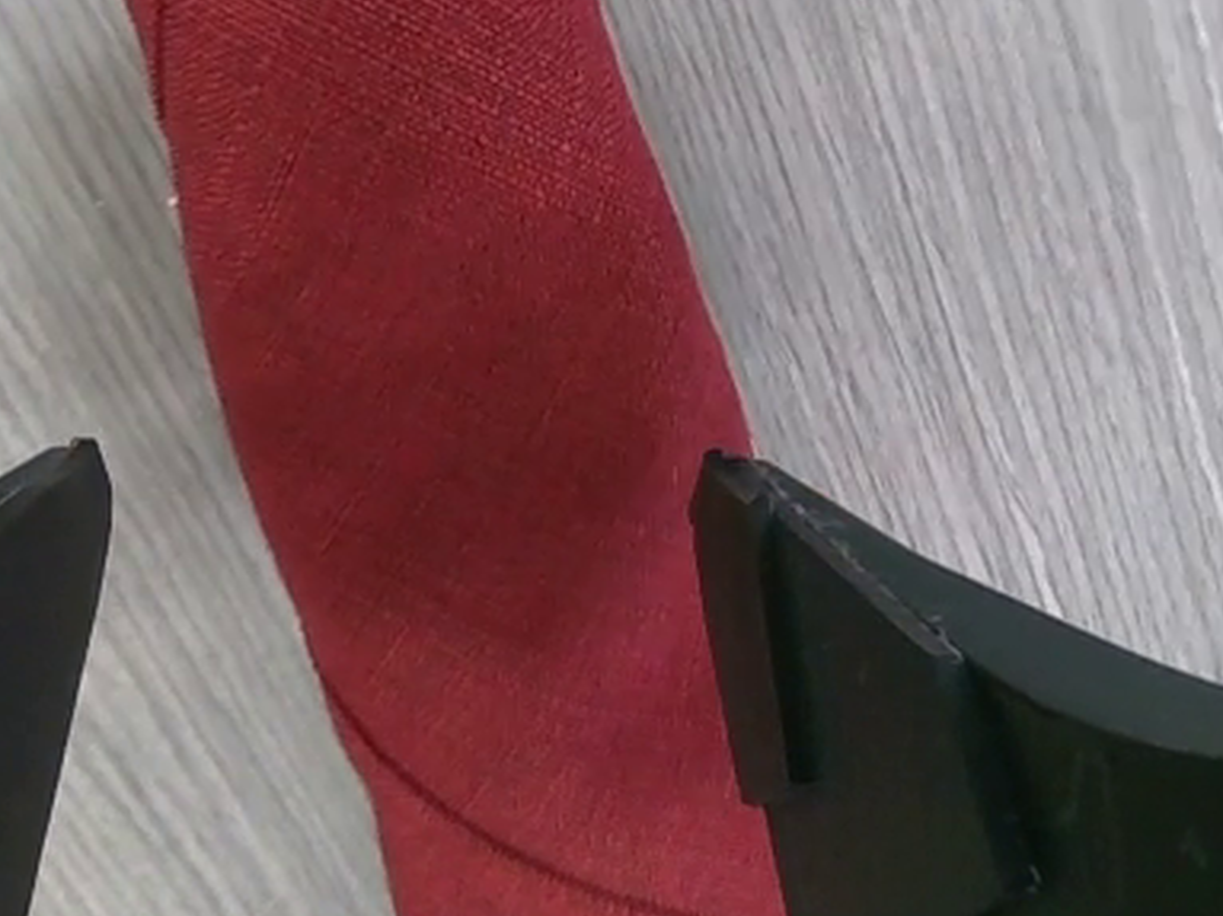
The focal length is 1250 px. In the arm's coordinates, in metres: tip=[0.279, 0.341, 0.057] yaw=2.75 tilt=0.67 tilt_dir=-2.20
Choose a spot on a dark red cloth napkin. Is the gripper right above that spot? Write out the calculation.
Dark red cloth napkin: pixel (467, 355)
Spot straight below the gripper: (384, 450)
Error right in the picture ≈ 0.011 m
Error up in the picture ≈ 0.012 m
Picture right, in the arm's axes = (cos(yaw), sin(yaw)) = (cos(2.75), sin(2.75)) = (-0.924, 0.382)
Picture up, in the arm's axes = (-sin(yaw), cos(yaw)) = (-0.382, -0.924)
Move = error right × picture right + error up × picture up = 0.011 × (-0.924, 0.382) + 0.012 × (-0.382, -0.924) = (-0.015, -0.007) m
Goal = tip + move = (0.279, 0.341) + (-0.015, -0.007) = (0.264, 0.334) m
Distance to move = √((-0.015)² + (-0.007)²) = 0.017 m
Lined up (within 0.02 m)? 0.017 < 0.02, so yes
